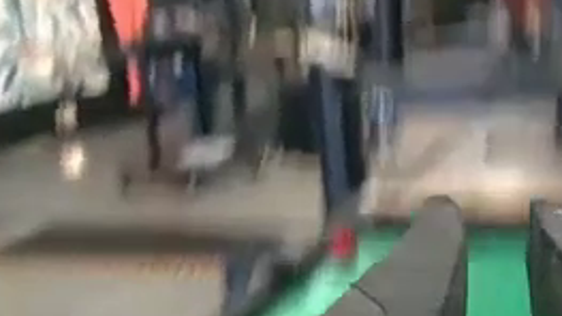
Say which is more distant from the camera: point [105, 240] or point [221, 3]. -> point [221, 3]
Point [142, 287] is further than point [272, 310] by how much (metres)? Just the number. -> 2.44
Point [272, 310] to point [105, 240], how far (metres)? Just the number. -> 3.25
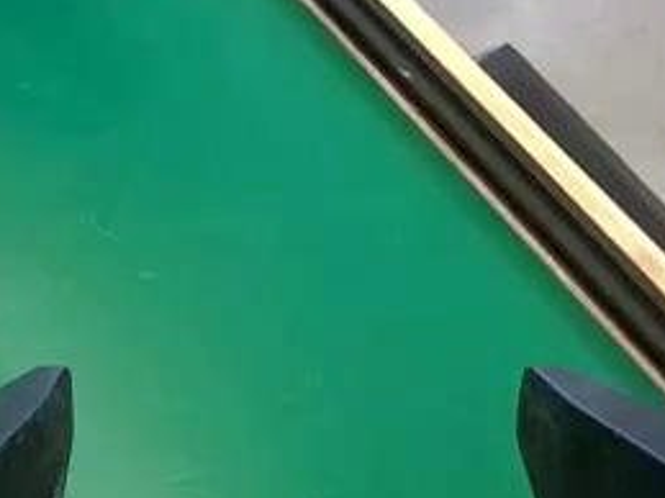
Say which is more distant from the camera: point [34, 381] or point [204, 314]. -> point [204, 314]
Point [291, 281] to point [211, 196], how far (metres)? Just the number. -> 0.06
